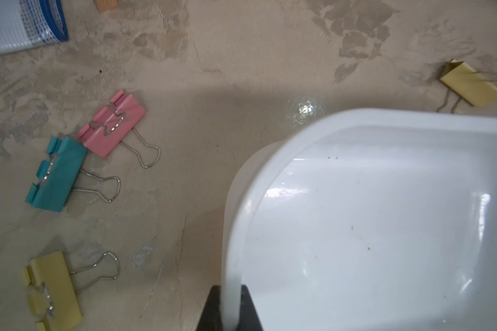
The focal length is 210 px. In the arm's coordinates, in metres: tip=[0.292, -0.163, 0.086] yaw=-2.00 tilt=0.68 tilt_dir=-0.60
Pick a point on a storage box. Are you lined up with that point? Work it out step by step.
Storage box: at (391, 238)
Going straight down, the gripper lands at: (220, 266)
Error right in the picture ≈ 0.129 m
Error up in the picture ≈ 0.019 m
Picture right, in the arm's axes = (cos(yaw), sin(yaw)) = (cos(-2.00), sin(-2.00)) = (-0.416, -0.909)
Picture up, in the arm's axes = (-sin(yaw), cos(yaw)) = (0.909, -0.416)
Move = error right · picture right + error up · picture up = 0.129 · (-0.416, -0.909) + 0.019 · (0.909, -0.416) = (-0.036, -0.125) m
New position = tip + move = (0.292, -0.163) + (-0.036, -0.125) = (0.256, -0.288) m
Distance to move = √((-0.036)² + (-0.125)²) = 0.130 m
Lined up (within 0.02 m)? 0.130 ≥ 0.02, so no
